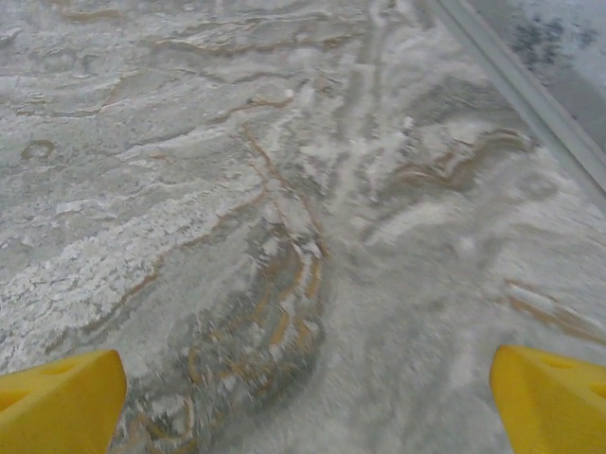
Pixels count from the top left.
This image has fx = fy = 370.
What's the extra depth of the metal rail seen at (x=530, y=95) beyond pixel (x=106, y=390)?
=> 11.4 centimeters
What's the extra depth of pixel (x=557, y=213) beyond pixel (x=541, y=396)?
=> 9.6 centimeters
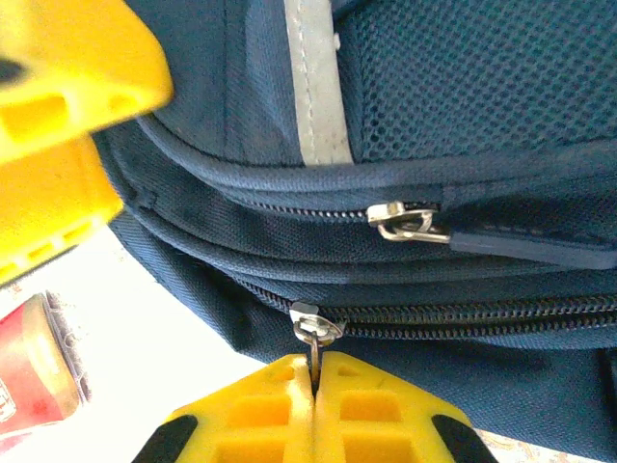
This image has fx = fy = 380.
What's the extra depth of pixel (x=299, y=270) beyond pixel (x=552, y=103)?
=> 2.3 centimeters
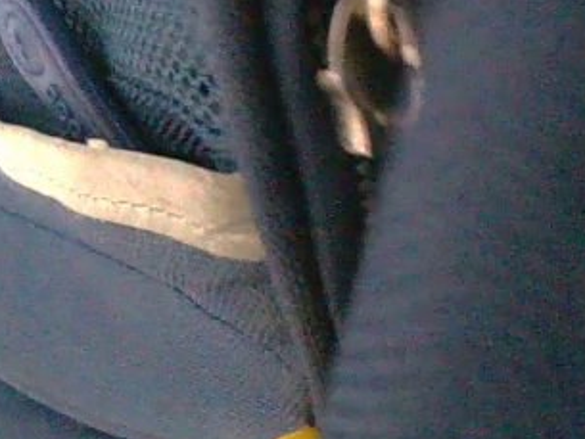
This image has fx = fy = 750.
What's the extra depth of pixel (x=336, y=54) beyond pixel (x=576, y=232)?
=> 2.2 centimeters
